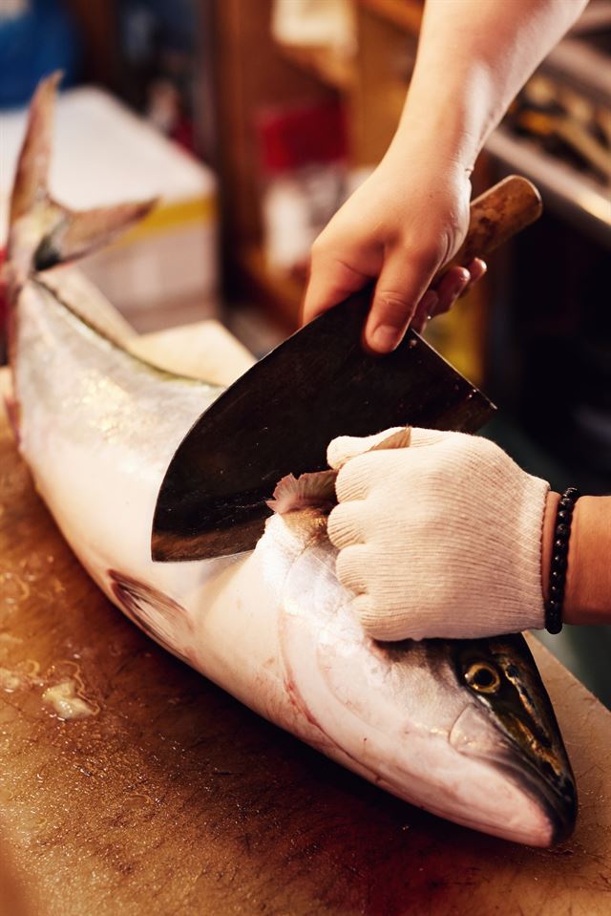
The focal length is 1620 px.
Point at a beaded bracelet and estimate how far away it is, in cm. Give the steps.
Position in the image: (560, 559)
Opposite edges: (551, 631), (570, 486)
Size in the image = √((570 − 551)² + (631 − 486)²) = 146 px
Real size ≈ 7.4 cm
Distance from the camera = focal length × real size ÷ size in the image = 1620 × 7.4 ÷ 146 = 82.1 cm
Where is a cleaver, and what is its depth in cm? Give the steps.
Position in the image: (317, 405)
Opposite edges: (151, 543), (540, 210)
Size in the image = √((540 − 151)² + (543 − 210)²) = 512 px
Real size ≈ 28.6 cm
Distance from the camera = focal length × real size ÷ size in the image = 1620 × 28.6 ÷ 512 = 90.5 cm
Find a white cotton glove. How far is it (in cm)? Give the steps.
Position in the image: (436, 535)
Opposite edges: (329, 445), (543, 625)
Size in the image = √((543 − 329)² + (625 − 445)²) = 280 px
Real size ≈ 14.0 cm
Distance from the camera = focal length × real size ÷ size in the image = 1620 × 14.0 ÷ 280 = 81.0 cm
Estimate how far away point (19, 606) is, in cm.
97.6
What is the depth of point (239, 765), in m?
0.87
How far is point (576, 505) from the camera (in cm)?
82.4
